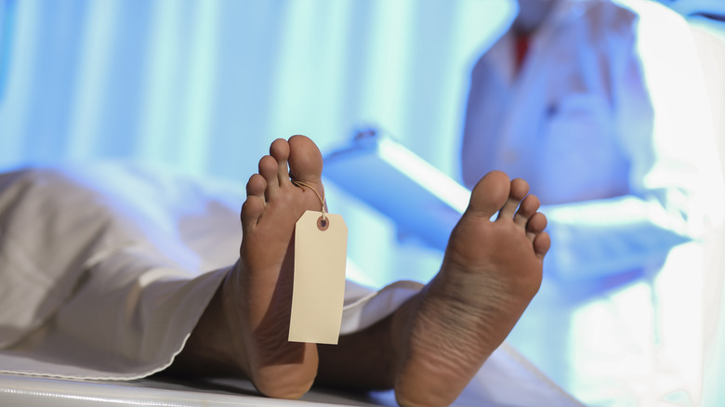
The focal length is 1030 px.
**Along its longest axis, how long is the blank paper tag near column 318, row 278?**
0.12m

**Which would the camera see as farther away: the clipboard or the blank paper tag near column 318, row 278?**
the clipboard

